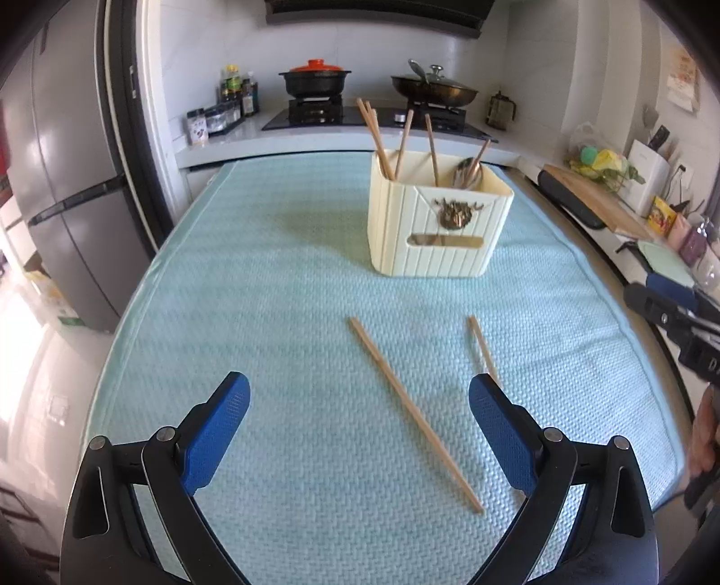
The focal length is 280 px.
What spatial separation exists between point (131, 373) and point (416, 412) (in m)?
0.303

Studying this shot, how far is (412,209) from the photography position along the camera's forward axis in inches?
10.59

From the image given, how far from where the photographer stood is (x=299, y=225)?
414 millimetres

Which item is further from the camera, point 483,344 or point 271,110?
point 271,110

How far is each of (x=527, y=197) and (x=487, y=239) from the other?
418 mm

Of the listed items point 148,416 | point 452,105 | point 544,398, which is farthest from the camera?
point 452,105

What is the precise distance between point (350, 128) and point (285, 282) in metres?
0.564

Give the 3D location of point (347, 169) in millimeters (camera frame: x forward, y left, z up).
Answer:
(573, 24, 286)

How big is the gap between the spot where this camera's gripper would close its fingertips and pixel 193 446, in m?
0.084

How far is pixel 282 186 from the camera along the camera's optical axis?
51.5 cm

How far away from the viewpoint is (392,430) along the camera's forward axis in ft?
0.700

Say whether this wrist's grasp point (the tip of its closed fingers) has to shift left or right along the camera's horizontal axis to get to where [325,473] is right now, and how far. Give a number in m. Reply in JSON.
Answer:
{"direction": "left", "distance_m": 0.025}

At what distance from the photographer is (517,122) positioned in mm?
866

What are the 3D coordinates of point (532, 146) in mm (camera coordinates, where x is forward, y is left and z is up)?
(811, -682, 592)

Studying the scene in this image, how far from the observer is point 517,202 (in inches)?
21.01

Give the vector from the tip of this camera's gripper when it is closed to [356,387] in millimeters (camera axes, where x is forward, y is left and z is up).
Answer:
(110, 1, -45)

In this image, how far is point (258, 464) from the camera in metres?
0.186

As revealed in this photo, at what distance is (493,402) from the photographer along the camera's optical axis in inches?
3.40

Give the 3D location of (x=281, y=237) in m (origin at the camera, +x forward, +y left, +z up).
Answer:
(0.392, 0.111, 0.089)

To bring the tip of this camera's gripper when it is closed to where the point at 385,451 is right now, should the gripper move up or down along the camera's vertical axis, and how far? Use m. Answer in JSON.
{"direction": "down", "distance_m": 0.089}

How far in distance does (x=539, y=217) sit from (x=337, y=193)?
0.435 m

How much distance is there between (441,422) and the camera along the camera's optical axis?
21.5 centimetres

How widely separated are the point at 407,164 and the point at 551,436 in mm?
358

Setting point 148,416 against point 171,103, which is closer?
point 148,416

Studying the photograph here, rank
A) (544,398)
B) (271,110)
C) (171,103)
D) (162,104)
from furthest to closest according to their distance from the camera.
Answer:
1. (271,110)
2. (171,103)
3. (162,104)
4. (544,398)

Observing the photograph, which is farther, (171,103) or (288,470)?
(171,103)

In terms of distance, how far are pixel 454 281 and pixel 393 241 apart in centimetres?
10.4
